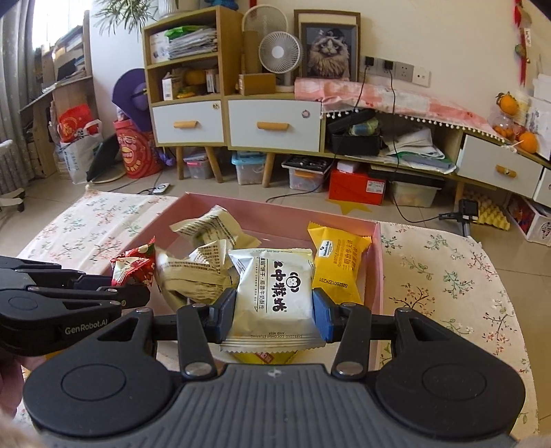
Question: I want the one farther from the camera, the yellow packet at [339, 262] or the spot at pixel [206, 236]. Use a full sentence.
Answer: As for the yellow packet at [339, 262] and the spot at pixel [206, 236], the farther away is the spot at pixel [206, 236].

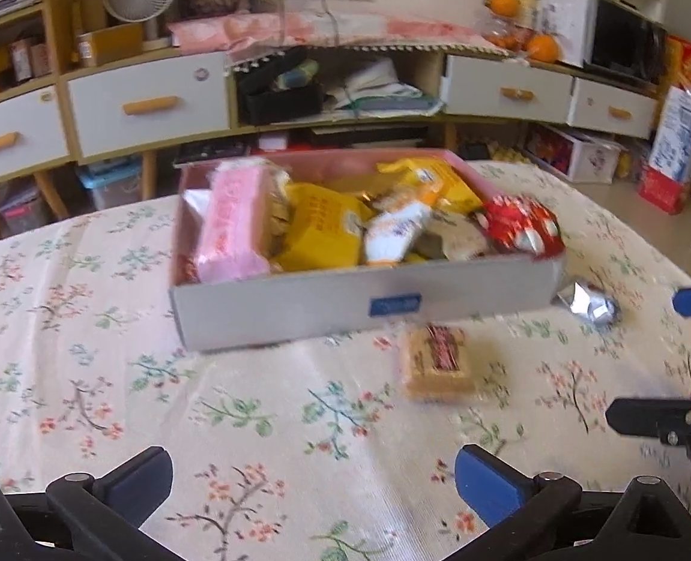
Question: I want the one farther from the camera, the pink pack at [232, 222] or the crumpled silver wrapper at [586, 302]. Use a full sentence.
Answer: As for the pink pack at [232, 222] and the crumpled silver wrapper at [586, 302], the farther away is the crumpled silver wrapper.

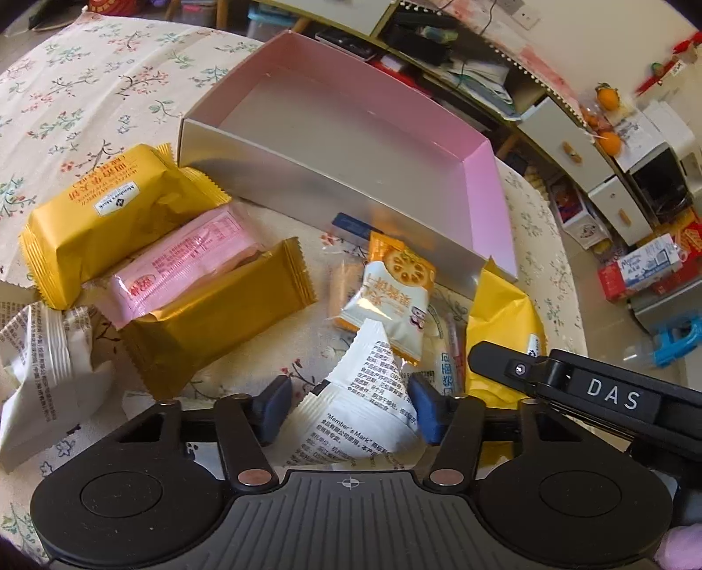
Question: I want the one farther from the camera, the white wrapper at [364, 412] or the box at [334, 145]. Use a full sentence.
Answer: As for the white wrapper at [364, 412] and the box at [334, 145], the farther away is the box.

